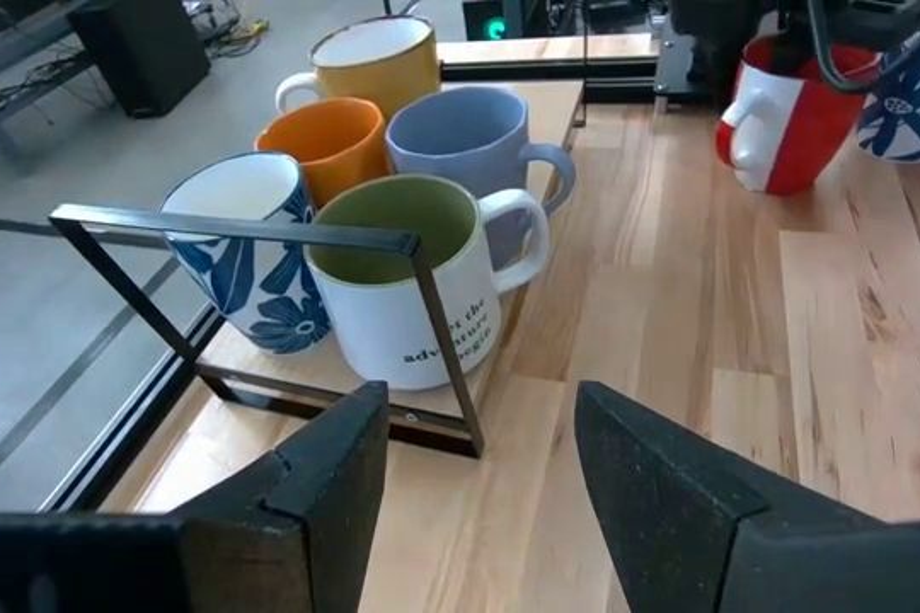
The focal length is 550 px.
Tell me whether the blue-grey mug at x=457, y=135 is above or below the gripper axis in the wrist view, and how far. Answer in a sentence.
Answer:
Looking through the wrist camera, the vertical separation between the gripper's forward line and the blue-grey mug at x=457, y=135 is 0.040 m up.
Must the jaws be moved left so they line up with the orange mug at x=331, y=130?
Answer:
Yes
Estimate the camera's range to the blue-patterned white mug at x=253, y=274. Answer in a sentence.
Answer:
By my estimate, the blue-patterned white mug at x=253, y=274 is 0.294 m from the camera.
